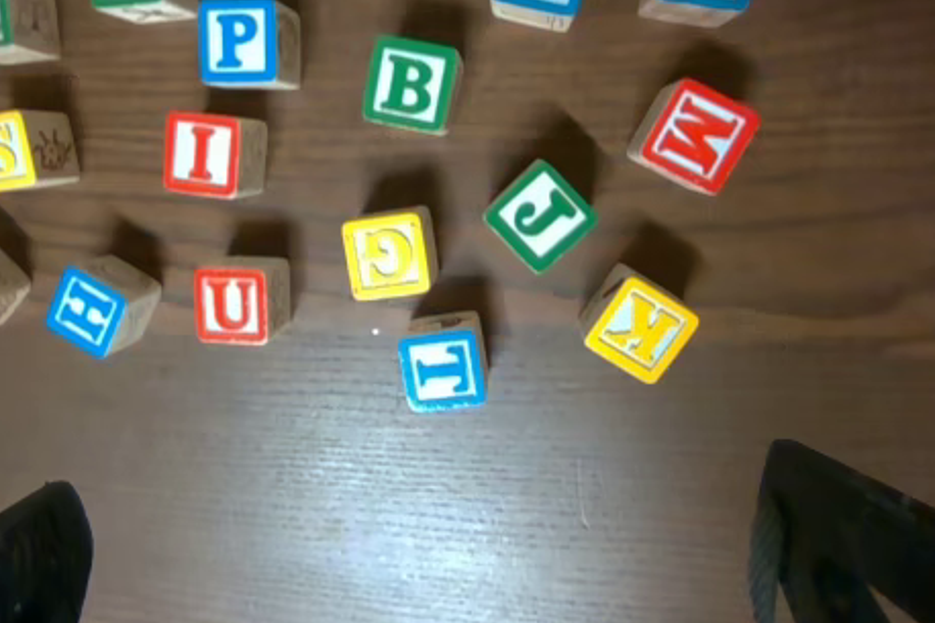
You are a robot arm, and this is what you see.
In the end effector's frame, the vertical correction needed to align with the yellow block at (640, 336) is 4.8 centimeters down.
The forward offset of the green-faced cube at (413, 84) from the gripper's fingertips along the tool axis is 17.2 centimeters.
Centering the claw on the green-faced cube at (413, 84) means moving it 0.4 centimeters to the right and 3.4 centimeters up.
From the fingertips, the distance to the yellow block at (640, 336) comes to 16.9 centimeters.
